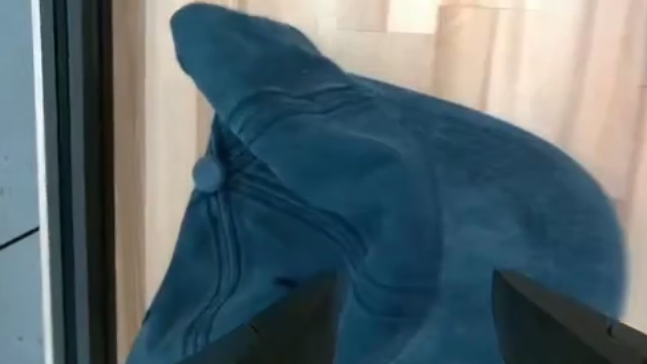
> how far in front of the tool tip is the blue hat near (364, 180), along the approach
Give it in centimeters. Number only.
6.3
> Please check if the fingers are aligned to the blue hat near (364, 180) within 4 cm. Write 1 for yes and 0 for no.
1
